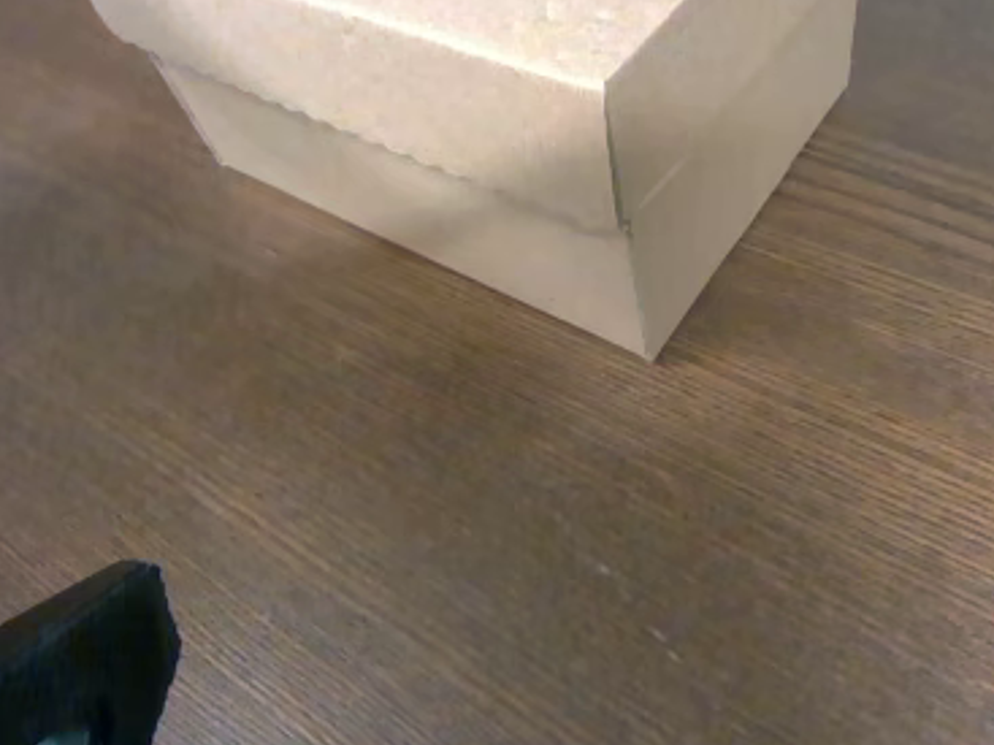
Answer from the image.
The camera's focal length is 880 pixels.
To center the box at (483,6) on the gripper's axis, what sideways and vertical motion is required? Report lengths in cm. Left: 2.5cm, then up: 4.6cm.
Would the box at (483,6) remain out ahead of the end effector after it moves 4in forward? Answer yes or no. Yes.
